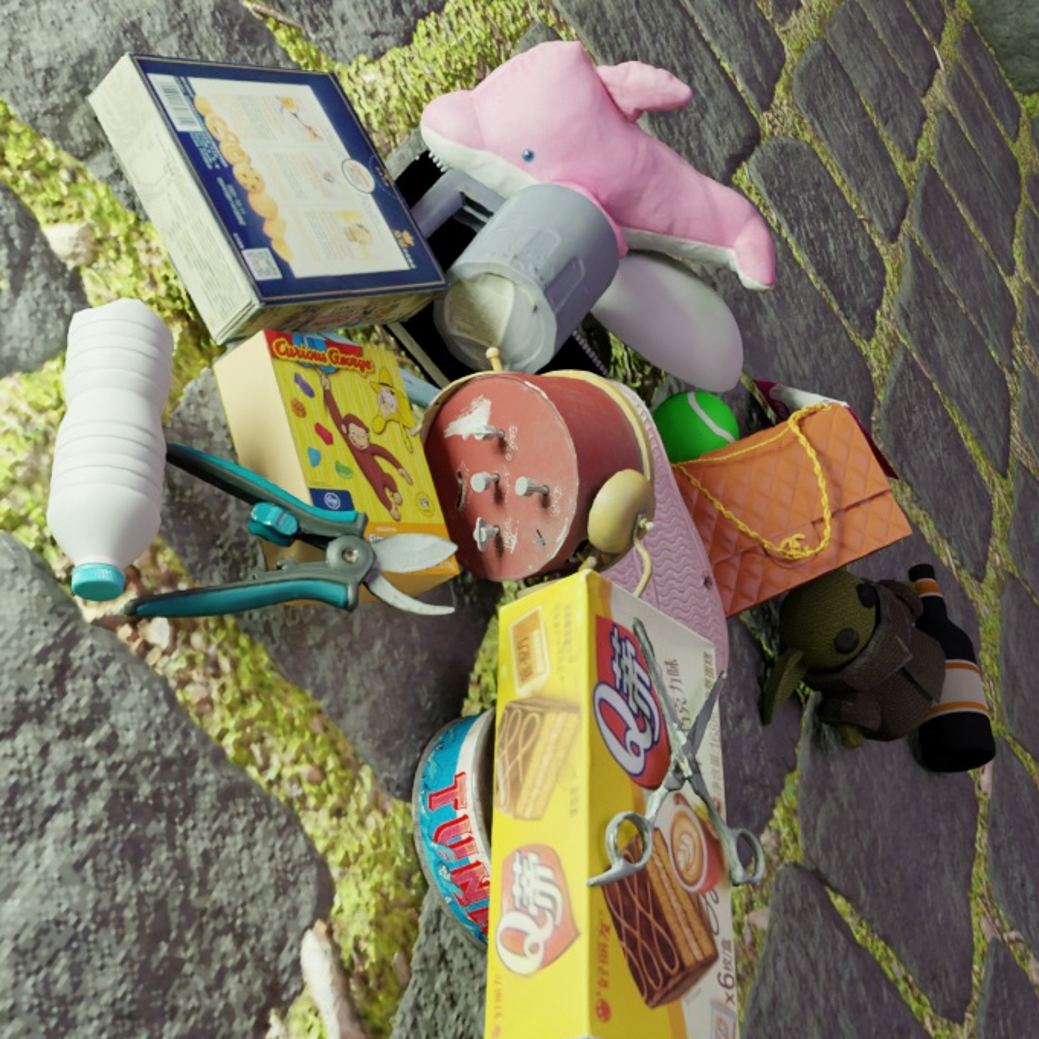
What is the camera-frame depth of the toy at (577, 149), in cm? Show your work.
Opposite edges: (425, 107), (776, 272)
Actual span across the view ~ 26.1 cm
Apparent span = sqrt((776 - 425)**2 + (272 - 107)**2) = 388 px
Focal length ~ 1400 px
Distance from the camera = focal length * actual span / apparent span = 1400 * 26.1 / 388 = 94.2 cm
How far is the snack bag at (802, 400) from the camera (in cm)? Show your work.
Opposite edges: (750, 379), (896, 478)
Actual span across the view ~ 13.8 cm
Apparent span = sqrt((896 - 750)**2 + (478 - 379)**2) = 176 px
Distance from the camera = focal length * actual span / apparent span = 1400 * 13.8 / 176 = 109.8 cm
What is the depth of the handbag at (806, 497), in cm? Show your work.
Opposite edges: (704, 544), (883, 465)
Actual span across the view ~ 13.1 cm
Apparent span = sqrt((883 - 704)**2 + (544 - 465)**2) = 196 px
Distance from the camera = focal length * actual span / apparent span = 1400 * 13.1 / 196 = 93.6 cm
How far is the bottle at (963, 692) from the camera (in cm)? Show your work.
Opposite edges: (930, 565), (938, 773)
Actual span across the view ~ 17.6 cm
Apparent span = sqrt((938 - 930)**2 + (773 - 565)**2) = 208 px
Distance from the camera = focal length * actual span / apparent span = 1400 * 17.6 / 208 = 118.5 cm
